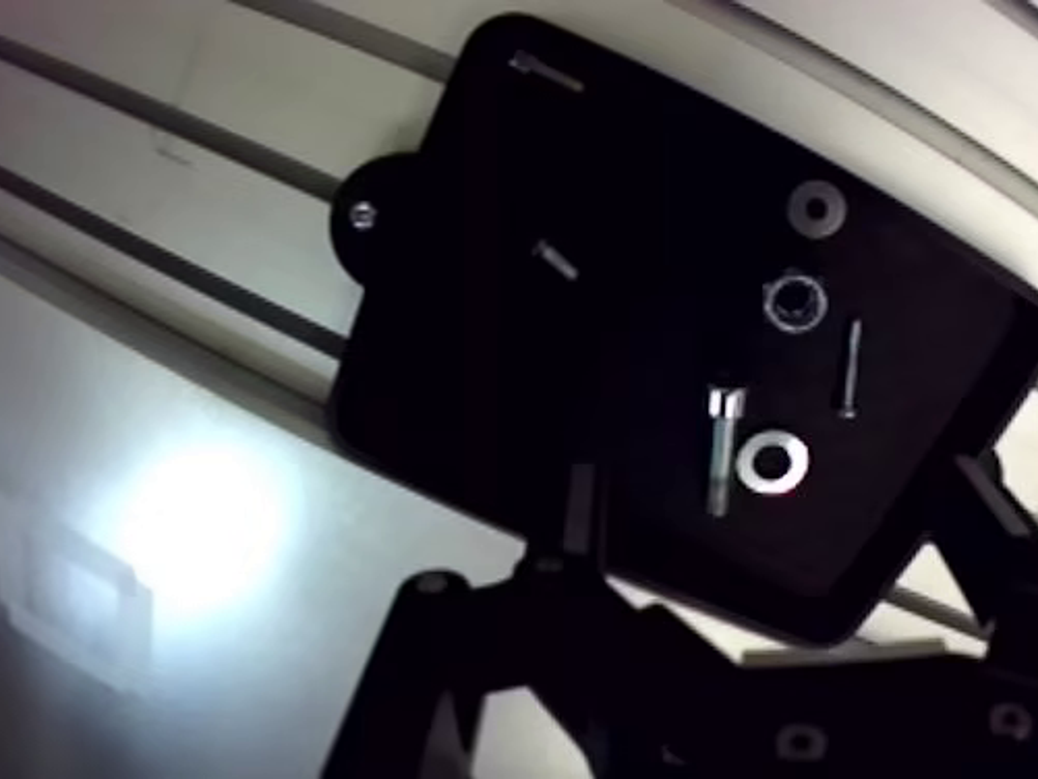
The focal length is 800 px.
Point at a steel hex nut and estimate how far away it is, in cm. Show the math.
Position in the image: (794, 303)
Edge pixels: (767, 320), (824, 285)
Apparent size = √((824 - 767)² + (320 - 285)²) = 67 px
True size ≈ 2.0 cm
Depth = focal length · true size / apparent size = 800 · 2.0 / 67 = 23.9 cm
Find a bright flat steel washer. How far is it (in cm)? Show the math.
Position in the image: (771, 463)
Edge pixels: (736, 462), (809, 462)
Apparent size = 809 - 736 = 73 px
True size ≈ 2.4 cm
Depth = focal length · true size / apparent size = 800 · 2.4 / 73 = 26.3 cm
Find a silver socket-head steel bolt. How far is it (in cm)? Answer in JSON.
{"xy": [724, 440], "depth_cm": 25.0}
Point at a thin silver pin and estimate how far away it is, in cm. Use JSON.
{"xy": [852, 373], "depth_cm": 24.5}
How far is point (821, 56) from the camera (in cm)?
21.9
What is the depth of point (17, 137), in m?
0.227
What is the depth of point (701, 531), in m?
0.270
